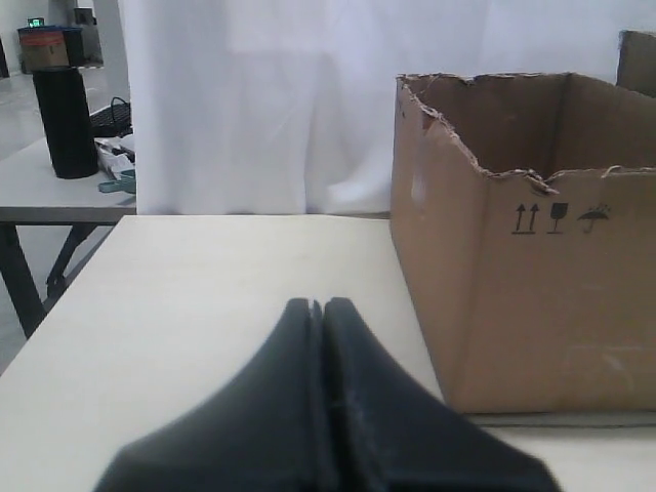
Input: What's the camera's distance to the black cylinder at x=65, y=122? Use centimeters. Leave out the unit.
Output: 86.8
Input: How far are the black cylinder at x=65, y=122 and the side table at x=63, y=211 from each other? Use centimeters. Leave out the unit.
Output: 17.5
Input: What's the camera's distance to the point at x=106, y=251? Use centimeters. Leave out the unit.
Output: 63.2
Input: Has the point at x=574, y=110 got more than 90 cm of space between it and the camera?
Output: No.
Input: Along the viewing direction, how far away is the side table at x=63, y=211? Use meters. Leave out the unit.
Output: 0.793
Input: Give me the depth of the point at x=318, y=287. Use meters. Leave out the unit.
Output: 0.550
